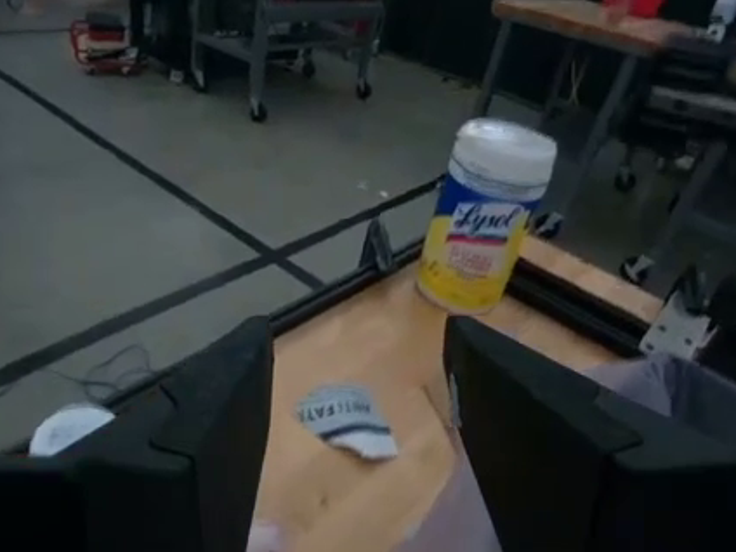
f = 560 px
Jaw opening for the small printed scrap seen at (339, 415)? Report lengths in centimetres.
Approx. 8.6 centimetres

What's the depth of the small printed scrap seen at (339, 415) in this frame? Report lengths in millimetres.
Approx. 518 millimetres

